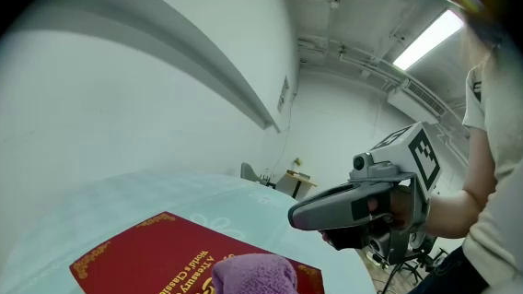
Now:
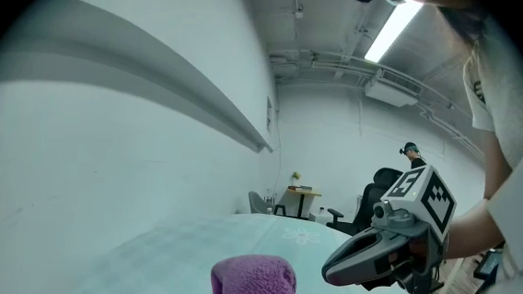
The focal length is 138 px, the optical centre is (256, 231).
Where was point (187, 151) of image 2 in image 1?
[187, 110]
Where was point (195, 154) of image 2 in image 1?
[195, 114]
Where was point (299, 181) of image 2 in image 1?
[300, 168]
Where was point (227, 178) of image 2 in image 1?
[224, 145]
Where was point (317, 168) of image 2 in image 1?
[320, 159]
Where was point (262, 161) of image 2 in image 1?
[267, 139]
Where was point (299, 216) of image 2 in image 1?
hidden
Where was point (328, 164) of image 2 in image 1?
[332, 158]
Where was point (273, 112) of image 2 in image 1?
[289, 94]
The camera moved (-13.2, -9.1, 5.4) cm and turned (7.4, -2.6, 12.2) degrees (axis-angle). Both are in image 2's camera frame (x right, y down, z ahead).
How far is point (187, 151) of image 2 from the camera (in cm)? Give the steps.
In image 1: (187, 110)
Lens distortion: too large to triangulate
Depth ~ 68.8 cm
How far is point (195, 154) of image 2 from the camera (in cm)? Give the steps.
In image 1: (195, 114)
Lens distortion: too large to triangulate
Depth ~ 75.8 cm
